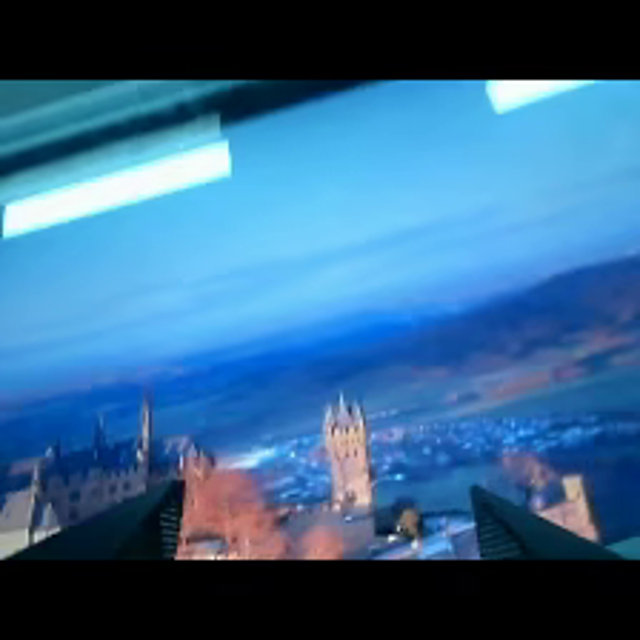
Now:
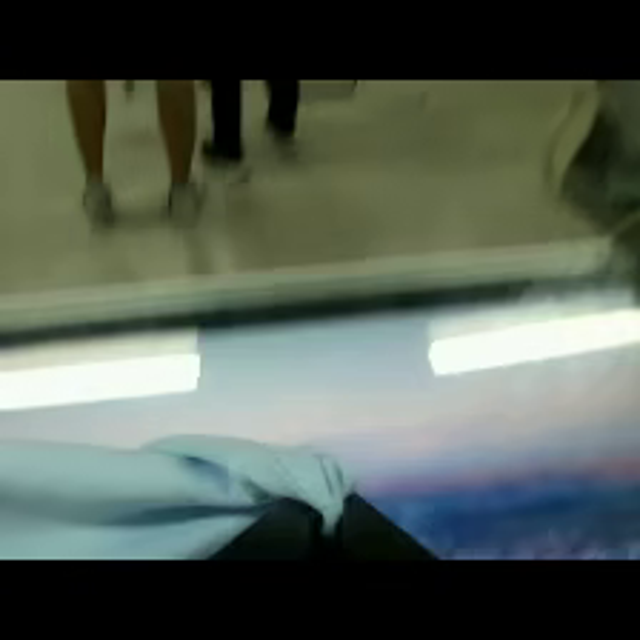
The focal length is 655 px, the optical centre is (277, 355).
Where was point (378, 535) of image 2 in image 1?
on the gripper
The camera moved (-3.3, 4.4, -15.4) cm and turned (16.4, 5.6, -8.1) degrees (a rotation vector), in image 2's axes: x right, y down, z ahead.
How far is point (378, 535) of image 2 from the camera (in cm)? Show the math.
Match in image 1: it moves with the camera, so can't triangulate
Depth by eye ~ 14.7 cm
